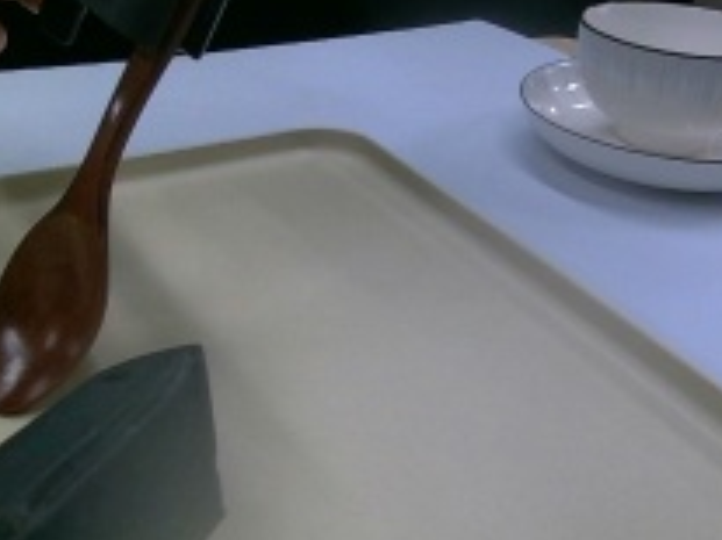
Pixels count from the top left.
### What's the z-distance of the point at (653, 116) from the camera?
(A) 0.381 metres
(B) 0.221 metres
A

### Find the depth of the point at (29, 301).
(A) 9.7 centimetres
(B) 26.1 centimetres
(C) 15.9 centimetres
B

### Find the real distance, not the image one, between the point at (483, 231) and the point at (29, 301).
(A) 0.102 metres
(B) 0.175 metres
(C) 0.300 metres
B

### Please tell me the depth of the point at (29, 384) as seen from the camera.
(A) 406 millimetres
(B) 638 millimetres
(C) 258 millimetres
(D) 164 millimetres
C

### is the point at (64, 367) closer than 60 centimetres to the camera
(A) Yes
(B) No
A

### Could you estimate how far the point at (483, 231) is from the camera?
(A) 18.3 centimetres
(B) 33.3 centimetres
B

